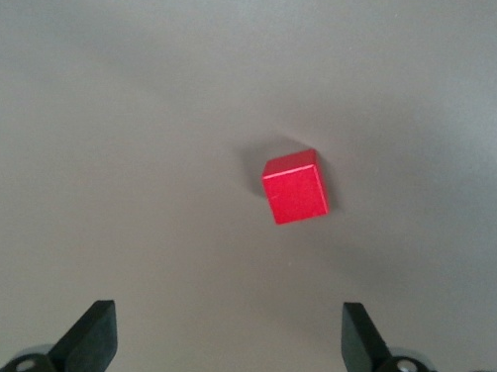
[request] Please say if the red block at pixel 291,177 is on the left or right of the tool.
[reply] right
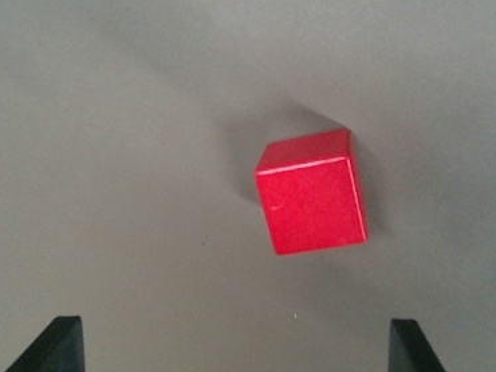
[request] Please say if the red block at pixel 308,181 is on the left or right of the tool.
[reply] right
